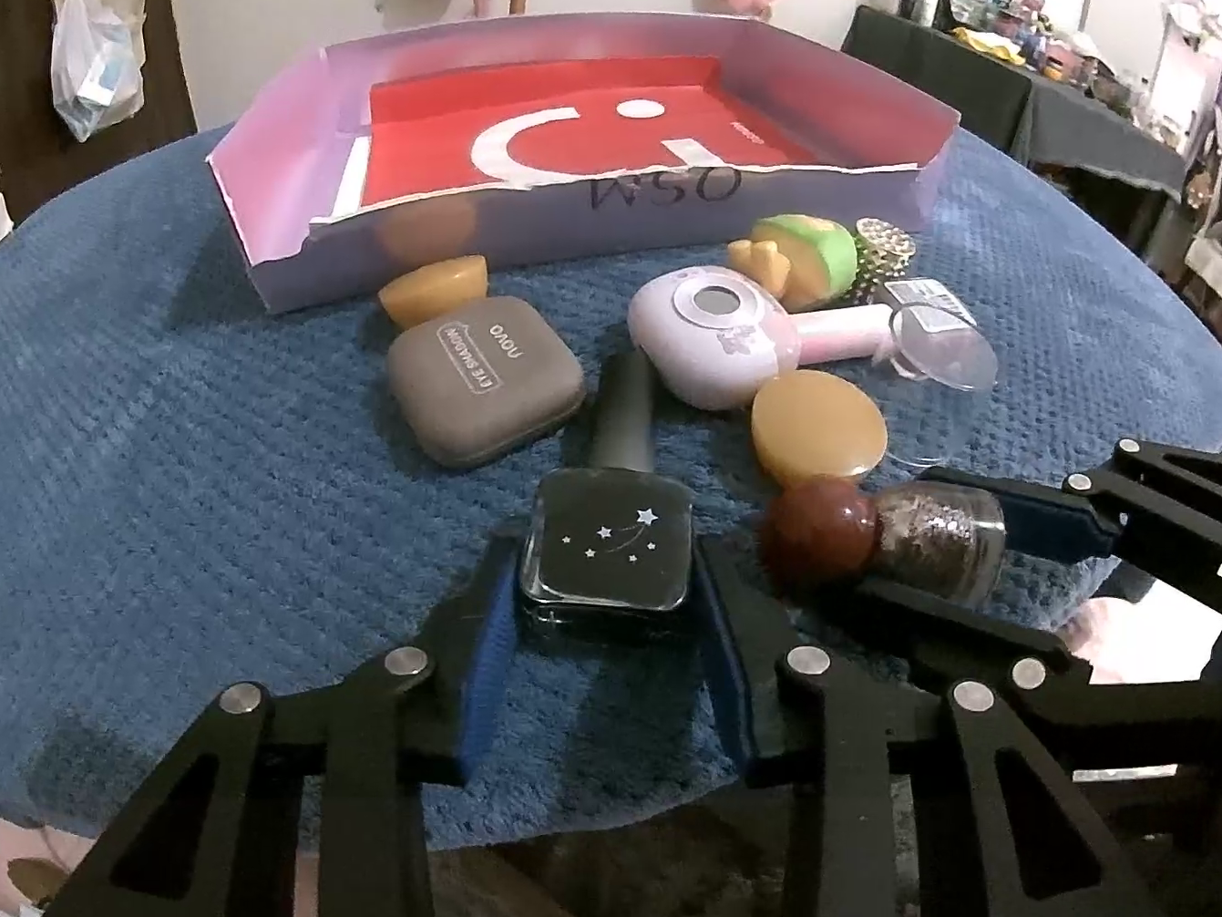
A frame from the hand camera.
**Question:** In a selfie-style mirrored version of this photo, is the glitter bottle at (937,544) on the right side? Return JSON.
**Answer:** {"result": "no"}

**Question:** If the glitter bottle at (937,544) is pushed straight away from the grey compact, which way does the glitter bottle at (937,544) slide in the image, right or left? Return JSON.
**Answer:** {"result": "right"}

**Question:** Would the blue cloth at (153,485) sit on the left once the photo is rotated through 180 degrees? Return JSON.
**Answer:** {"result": "no"}

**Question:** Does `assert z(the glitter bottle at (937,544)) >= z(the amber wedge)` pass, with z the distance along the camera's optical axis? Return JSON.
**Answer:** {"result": "no"}

